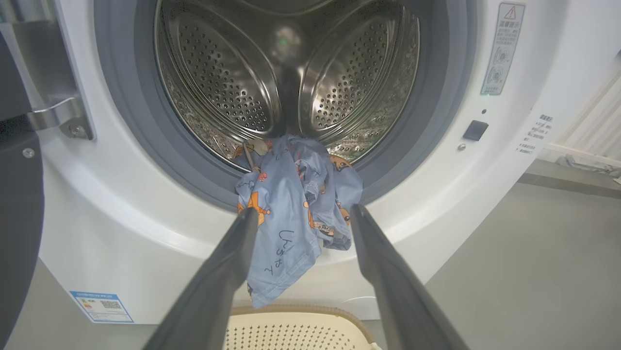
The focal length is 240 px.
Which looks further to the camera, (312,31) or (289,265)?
(312,31)

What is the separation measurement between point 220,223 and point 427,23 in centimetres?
33.4

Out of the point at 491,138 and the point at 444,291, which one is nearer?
the point at 491,138

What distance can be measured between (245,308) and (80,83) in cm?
36.6

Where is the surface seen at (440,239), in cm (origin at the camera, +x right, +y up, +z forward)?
(20.7, -8.5, 37.5)

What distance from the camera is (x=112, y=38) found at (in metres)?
0.178

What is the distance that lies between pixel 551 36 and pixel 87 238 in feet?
1.865

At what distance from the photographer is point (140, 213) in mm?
286

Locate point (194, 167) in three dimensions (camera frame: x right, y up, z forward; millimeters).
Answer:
(-133, 22, 271)

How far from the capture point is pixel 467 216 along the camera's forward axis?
0.340 metres

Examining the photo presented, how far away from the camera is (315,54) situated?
51.6cm

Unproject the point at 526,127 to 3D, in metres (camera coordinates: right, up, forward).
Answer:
(0.235, 0.065, 0.249)

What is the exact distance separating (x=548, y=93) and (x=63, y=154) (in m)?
0.495

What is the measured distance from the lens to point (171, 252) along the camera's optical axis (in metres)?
0.331

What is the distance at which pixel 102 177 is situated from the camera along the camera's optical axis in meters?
0.251

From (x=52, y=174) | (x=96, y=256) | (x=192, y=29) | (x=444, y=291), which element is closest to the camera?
(x=52, y=174)

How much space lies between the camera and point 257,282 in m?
0.289

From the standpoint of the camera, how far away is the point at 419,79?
282 mm

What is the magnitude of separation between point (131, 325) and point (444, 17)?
0.646 m

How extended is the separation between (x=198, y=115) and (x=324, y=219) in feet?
1.379

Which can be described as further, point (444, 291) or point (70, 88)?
point (444, 291)

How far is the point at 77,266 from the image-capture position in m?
0.343

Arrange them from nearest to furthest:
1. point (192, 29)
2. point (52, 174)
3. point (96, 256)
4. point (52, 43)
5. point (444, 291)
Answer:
point (52, 43) < point (52, 174) < point (96, 256) < point (192, 29) < point (444, 291)
